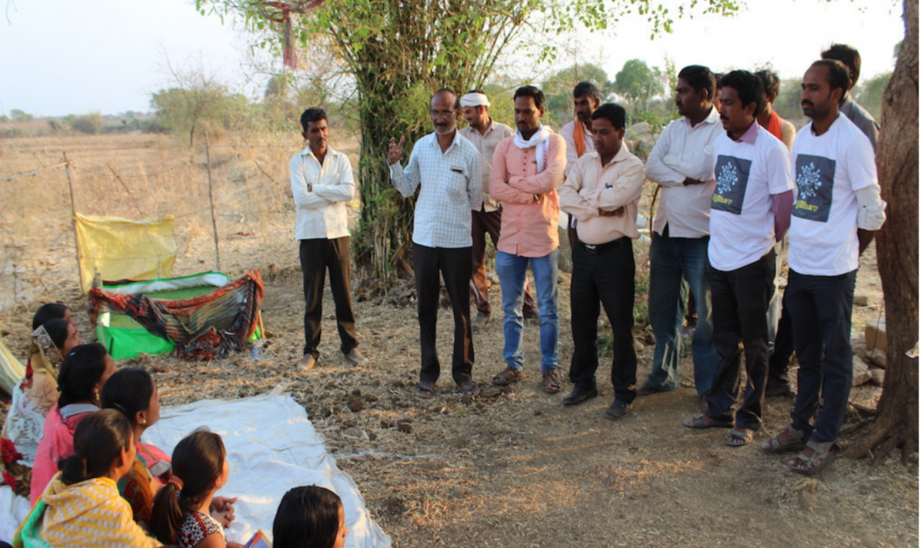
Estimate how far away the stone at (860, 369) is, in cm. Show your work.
Edges: (856, 355), (855, 387)
True span ≈ 20.4 cm
Span in pixels = √((856 - 855)² + (387 - 355)²) = 32 px
Focal length ≈ 640 px
Depth = focal length × true span / span in pixels = 640 × 20.4 / 32 = 408.0 cm
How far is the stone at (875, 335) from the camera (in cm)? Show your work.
Edges: (879, 317), (883, 350)
True span ≈ 23.8 cm
Span in pixels = √((883 - 879)² + (350 - 317)²) = 33 px
Depth = focal length × true span / span in pixels = 640 × 23.8 / 33 = 461.6 cm
